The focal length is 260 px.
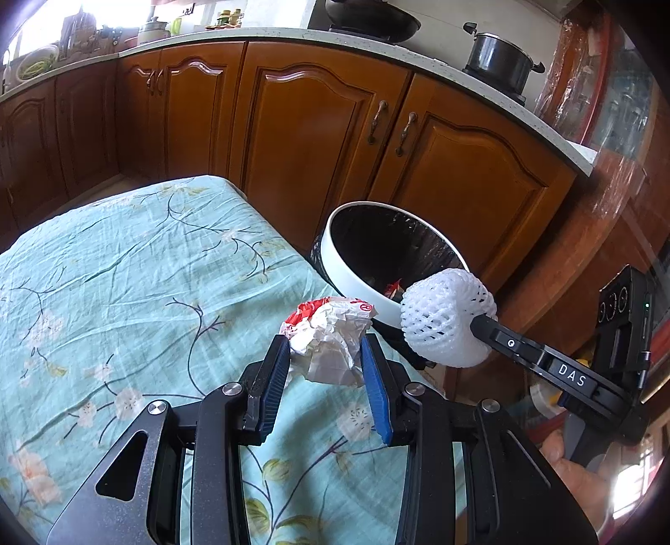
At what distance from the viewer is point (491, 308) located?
0.175m

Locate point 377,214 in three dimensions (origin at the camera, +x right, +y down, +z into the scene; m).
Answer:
(0.082, -0.088, 0.367)

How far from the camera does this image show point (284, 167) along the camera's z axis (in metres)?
0.677

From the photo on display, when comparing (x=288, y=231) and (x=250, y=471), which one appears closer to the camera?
(x=250, y=471)

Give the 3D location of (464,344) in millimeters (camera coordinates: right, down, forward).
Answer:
(111, 54, 173)

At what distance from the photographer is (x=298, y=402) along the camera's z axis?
0.170 meters

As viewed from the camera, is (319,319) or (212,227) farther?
(212,227)

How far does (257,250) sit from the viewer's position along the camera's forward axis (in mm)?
271

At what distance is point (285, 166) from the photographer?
67.6 cm

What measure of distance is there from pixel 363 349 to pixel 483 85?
1.813ft

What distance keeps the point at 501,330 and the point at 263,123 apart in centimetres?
71.7

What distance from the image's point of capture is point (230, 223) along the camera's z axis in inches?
11.51

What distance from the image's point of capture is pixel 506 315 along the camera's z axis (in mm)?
611

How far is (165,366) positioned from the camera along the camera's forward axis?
0.163m

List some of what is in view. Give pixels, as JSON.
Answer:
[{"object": "bin", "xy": [360, 268]}]

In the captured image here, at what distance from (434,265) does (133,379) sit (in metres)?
0.393

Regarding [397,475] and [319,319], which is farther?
[397,475]

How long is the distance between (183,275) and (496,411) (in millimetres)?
256
